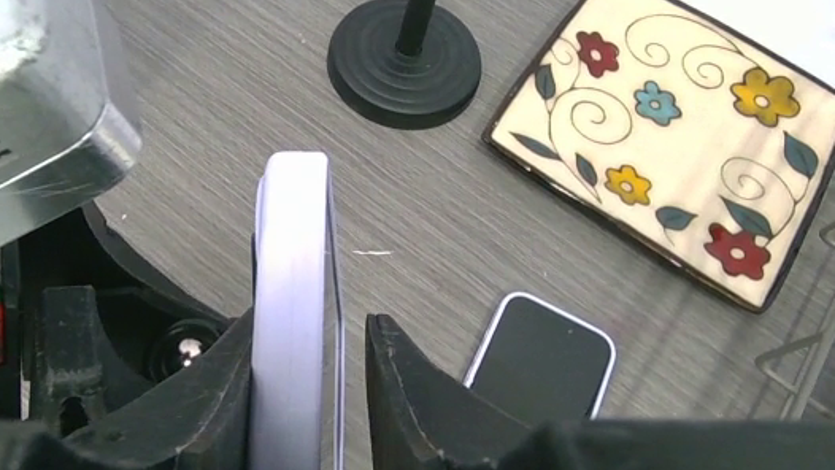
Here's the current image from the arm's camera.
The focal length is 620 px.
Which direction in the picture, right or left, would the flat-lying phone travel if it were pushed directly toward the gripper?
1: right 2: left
2

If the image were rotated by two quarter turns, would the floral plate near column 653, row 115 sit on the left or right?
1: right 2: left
2

